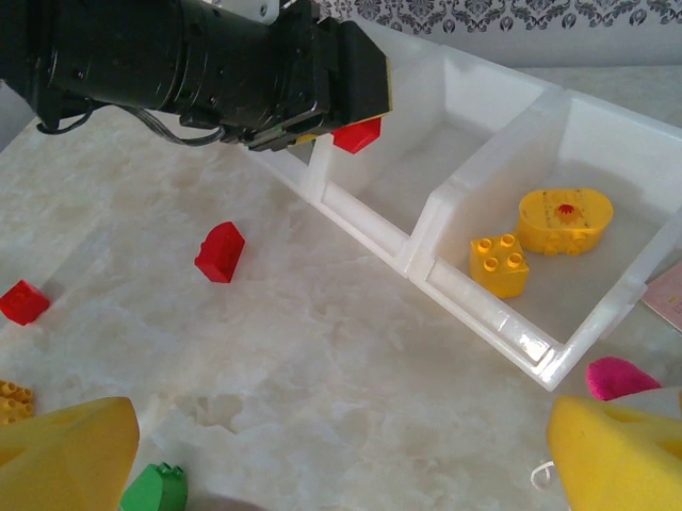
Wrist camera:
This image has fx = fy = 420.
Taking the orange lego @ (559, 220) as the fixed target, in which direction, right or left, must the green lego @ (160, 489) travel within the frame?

Right.

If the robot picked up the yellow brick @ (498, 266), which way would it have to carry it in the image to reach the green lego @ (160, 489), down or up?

Down.

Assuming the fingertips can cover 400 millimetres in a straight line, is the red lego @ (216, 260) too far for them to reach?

No.

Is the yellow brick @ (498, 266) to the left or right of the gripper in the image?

Right.

